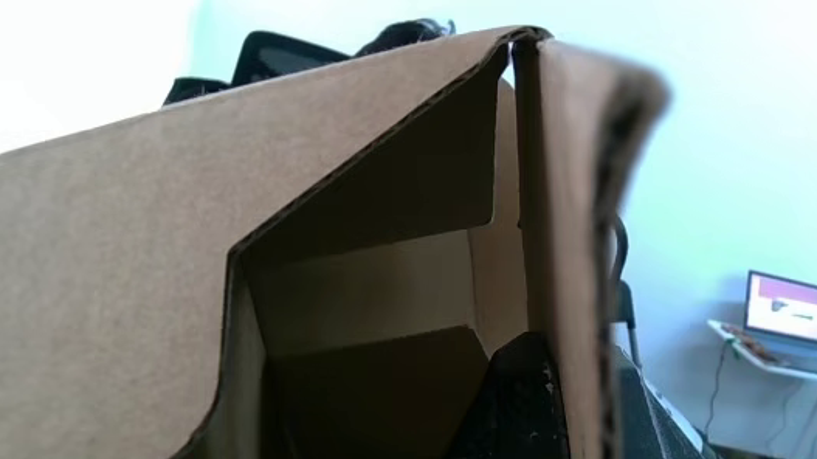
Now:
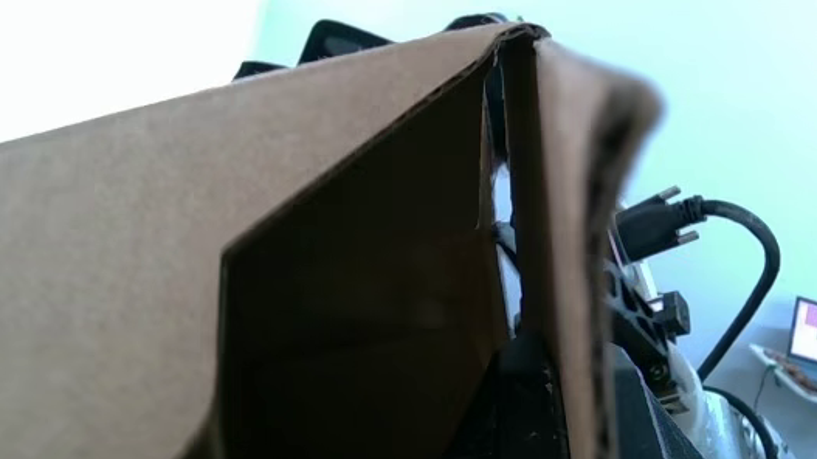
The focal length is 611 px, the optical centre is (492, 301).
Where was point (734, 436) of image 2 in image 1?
hidden
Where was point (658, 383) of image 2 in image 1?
hidden
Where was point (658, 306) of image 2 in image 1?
hidden
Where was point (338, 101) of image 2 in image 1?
on the gripper
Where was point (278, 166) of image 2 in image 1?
on the gripper
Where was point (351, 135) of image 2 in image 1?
on the gripper
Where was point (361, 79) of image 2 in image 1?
on the gripper
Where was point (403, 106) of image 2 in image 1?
on the gripper
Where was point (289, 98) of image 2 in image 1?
on the gripper
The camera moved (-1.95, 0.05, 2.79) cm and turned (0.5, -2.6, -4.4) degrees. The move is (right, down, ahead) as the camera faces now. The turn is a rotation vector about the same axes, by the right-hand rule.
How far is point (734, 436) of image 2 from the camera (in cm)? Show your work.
In image 1: hidden, so can't triangulate
Depth by eye ≈ 30.7 cm
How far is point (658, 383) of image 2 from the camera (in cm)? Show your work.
In image 1: hidden, so can't triangulate
Depth by eye ≈ 23.4 cm
